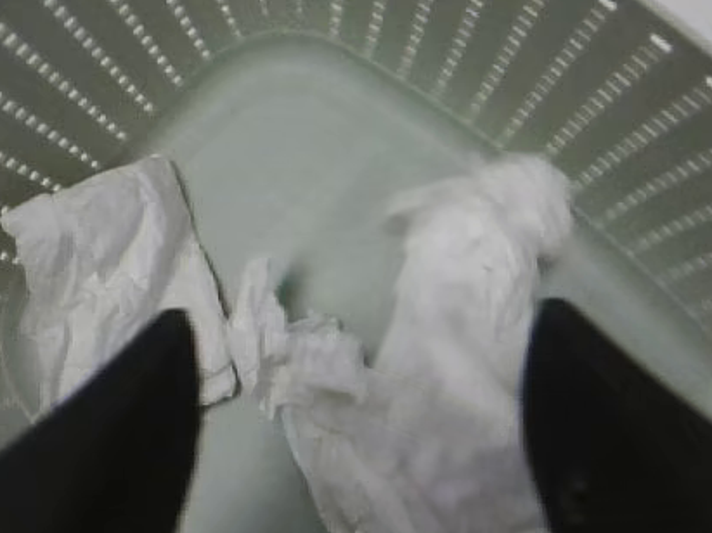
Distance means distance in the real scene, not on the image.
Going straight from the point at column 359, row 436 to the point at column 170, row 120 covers 9.0 centimetres.
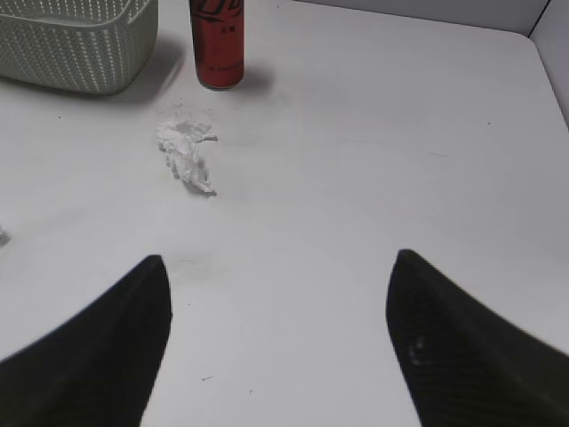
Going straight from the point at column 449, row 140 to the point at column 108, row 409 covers 44.5 centimetres.
